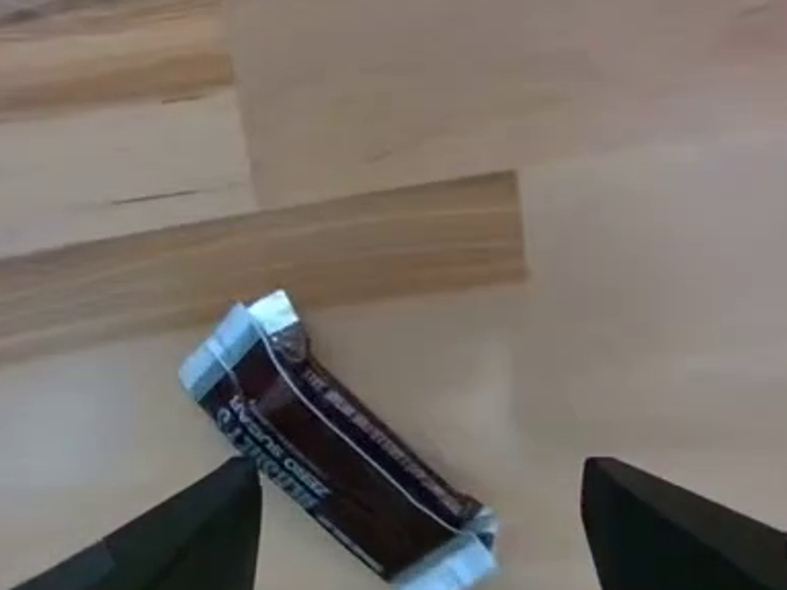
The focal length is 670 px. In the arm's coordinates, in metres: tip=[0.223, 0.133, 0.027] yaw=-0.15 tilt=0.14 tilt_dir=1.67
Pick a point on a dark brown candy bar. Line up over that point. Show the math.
Dark brown candy bar: at (415, 527)
Spot straight below the gripper: (417, 420)
Error right in the image ≈ -0.001 m
Error up in the image ≈ -0.020 m
Image right, in the arm's axes = (cos(yaw), sin(yaw)) = (cos(-0.15), sin(-0.15)) = (0.989, -0.149)
Image up, in the arm's axes = (-sin(yaw), cos(yaw)) = (0.149, 0.989)
Move = error right × image right + error up × image up = -0.001 × (0.989, -0.149) + (-0.020) × (0.149, 0.989) = (-0.004, -0.020) m
Target = tip + move = (0.223, 0.133) + (-0.004, -0.020) = (0.219, 0.113) m
Length of the move = √((-0.004)² + (-0.020)²) = 0.02040 m
Lined up to begin with (within 0.02 m)? 0.02040 ≥ 0.02, so no
